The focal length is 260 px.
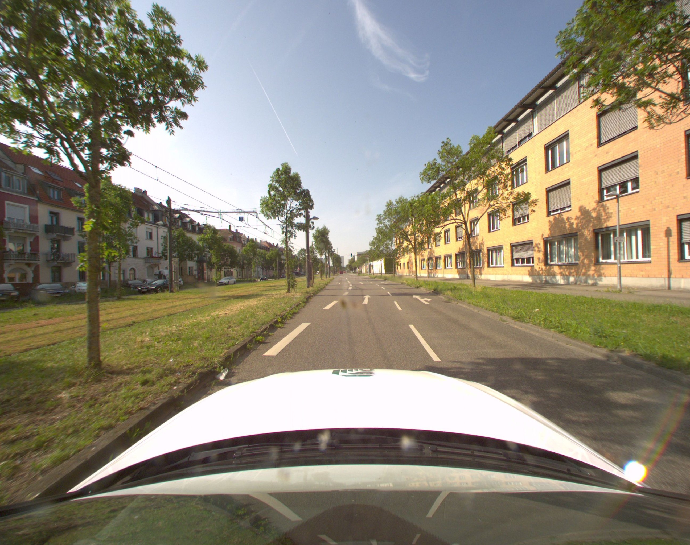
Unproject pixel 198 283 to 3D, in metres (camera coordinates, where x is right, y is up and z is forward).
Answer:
(-26.22, -2.18, 44.91)

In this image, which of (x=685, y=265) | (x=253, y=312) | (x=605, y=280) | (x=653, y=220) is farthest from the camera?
(x=605, y=280)

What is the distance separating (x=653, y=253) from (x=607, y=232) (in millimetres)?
2892

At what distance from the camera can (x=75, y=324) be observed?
8.60 meters

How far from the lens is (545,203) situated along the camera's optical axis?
1883cm

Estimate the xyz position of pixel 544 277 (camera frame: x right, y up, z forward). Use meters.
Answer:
(14.47, -0.50, 19.19)

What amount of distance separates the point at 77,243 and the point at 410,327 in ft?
154

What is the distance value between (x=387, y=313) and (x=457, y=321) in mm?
2580

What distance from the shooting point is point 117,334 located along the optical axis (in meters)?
6.47

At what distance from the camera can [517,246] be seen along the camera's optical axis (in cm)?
2238

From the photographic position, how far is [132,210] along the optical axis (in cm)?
1777

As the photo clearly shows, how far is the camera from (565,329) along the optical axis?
5.87 meters

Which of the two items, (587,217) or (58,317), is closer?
(58,317)

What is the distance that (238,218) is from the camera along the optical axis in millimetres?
18711

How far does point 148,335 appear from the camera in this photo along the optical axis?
6.17 m

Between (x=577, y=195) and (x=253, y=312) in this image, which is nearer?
(x=253, y=312)

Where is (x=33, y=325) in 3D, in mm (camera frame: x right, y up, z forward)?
(-10624, -1808, 8671)

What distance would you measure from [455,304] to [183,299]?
640 inches

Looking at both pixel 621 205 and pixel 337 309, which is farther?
pixel 621 205

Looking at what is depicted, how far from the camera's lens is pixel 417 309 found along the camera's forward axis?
10.5m

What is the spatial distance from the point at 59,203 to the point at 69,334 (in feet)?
129

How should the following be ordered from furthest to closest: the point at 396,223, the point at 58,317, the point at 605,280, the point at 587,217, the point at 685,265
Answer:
the point at 396,223
the point at 587,217
the point at 605,280
the point at 685,265
the point at 58,317

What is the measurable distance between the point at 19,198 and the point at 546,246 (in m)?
51.8
